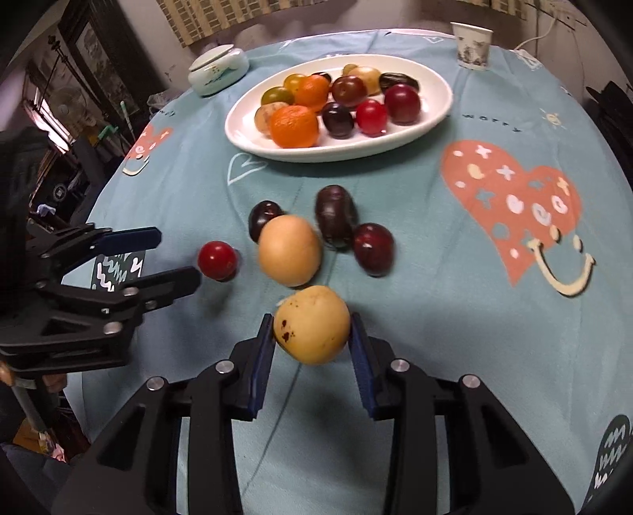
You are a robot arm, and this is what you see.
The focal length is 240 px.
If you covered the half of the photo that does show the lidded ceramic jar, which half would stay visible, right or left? Right.
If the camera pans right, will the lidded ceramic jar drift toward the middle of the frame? No.
